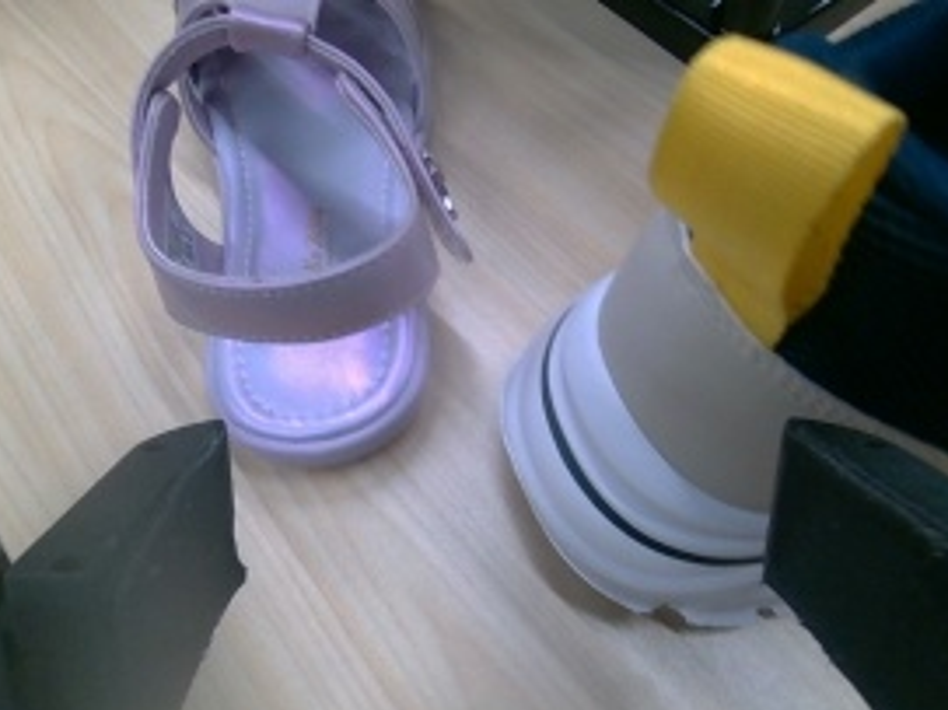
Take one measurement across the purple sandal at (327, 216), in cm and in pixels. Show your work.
Physical size ≈ 6.4 cm
Opposite edges: (145, 258), (445, 189)
Apparent size = √((445 − 145)² + (258 − 189)²) = 308 px
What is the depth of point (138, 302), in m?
0.208
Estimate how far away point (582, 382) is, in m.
0.142
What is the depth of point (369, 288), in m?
0.140
